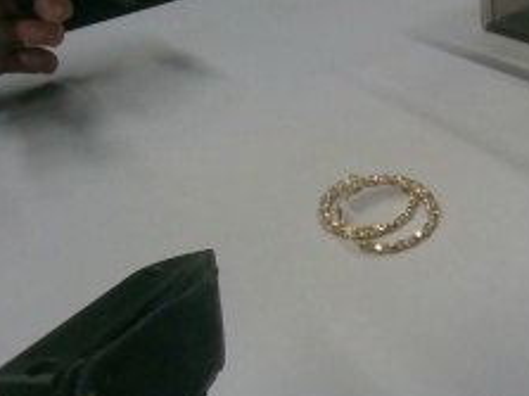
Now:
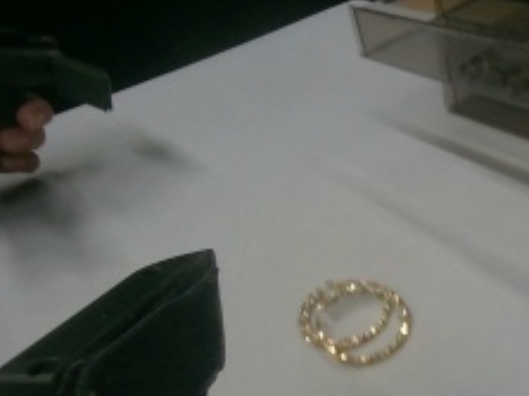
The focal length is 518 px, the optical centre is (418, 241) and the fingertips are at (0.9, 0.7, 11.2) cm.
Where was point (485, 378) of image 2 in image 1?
[517, 268]
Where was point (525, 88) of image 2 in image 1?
out of view
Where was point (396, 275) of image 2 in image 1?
[424, 171]
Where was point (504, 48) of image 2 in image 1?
out of view
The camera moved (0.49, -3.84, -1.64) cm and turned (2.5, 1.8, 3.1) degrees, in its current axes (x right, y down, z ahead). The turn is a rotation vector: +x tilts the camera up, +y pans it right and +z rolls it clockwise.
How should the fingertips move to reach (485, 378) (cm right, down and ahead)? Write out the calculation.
Same point in image 1: (517, 268)
Lens distortion: small
With the camera's turn undone = (517, 268) rotated by (-2.5, -1.8, -3.1) degrees = (502, 286)
Parallax in y = 286 − 378 = -92 px
Pixels from centre = 286 − 241 = 45 px
Depth = (focal length × move down − pixels from centre × move ahead) ÷ parallax = (518 × (-3.84) − 45 × (-1.64)) ÷ (-92) = (-1989.12 − (-73.8)) ÷ (-92) = -1915.32 ÷ (-92) = 20.8 cm
Right of the camera = (x − centre x) × depth ÷ focal length = (485 − 418) × 20.8 ÷ 518 = 2.7 cm
Down from the camera = (y − centre y) × depth ÷ focal length = (378 − 241) × 20.8 ÷ 518 = 5.5 cm
From the fingertips = (right, down, depth) − fingertips = (2.7, 5.5, 20.8) − (0.9, 0.7, 11.2) = (1.8, 4.8, 9.6) cm
Between the fingers? no
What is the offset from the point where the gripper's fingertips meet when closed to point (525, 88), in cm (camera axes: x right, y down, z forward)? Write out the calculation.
Same point in image 1: out of view, so can't triangulate
Depth by eye ≈ 22.3 cm
Right of the camera = (x − centre x) × depth ÷ focal length = (525 − 418) × 22.3 ÷ 518 = 4.6 cm
Down from the camera = (y − centre y) × depth ÷ focal length = (88 − 241) × 22.3 ÷ 518 = -6.6 cm
From the fingertips = (right, down, depth) − fingertips = (4.6, -6.6, 22.3) − (0.9, 0.7, 11.2) = (3.7, -7.3, 11.1) cm
Between the fingers? no
